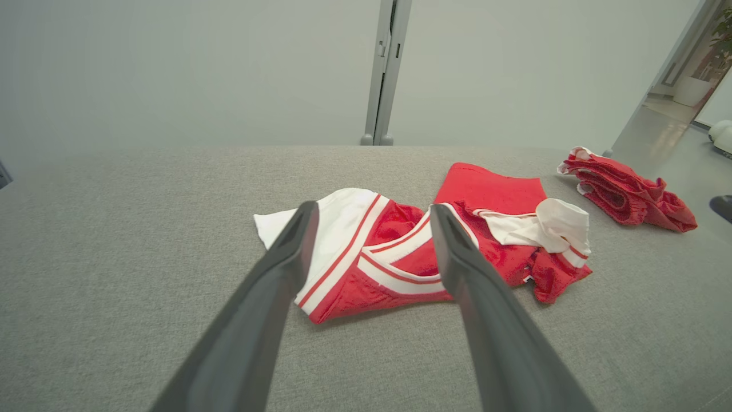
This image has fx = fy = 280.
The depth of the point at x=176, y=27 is 61 cm.
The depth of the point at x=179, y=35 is 62 cm.
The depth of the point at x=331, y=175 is 40 cm.
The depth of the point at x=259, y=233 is 29 cm.
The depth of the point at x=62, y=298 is 21 cm.
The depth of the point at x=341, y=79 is 77 cm.
